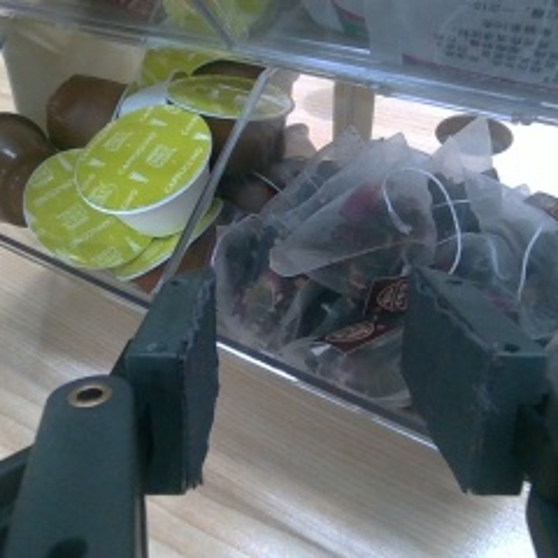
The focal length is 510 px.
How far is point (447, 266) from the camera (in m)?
0.164
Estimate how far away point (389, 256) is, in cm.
16.6
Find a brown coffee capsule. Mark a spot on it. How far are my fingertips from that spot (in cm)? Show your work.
Where the fingertips would meet: pixel (308, 308), depth ~ 11.2 cm
Brown coffee capsule: pixel (87, 98), depth ~ 23.3 cm
Forward = object depth - fingertip depth = 23.3 - 11.2 = 12.1 cm
Right of the fingertips ~ -9.3 cm
Down from the fingertips ~ -9.0 cm
Distance = sqrt(forward**2 + right**2 + down**2) = sqrt(12.1**2 + (-9.3)**2 + (-9.0)**2) = 17.7 cm
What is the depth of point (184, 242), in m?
0.177
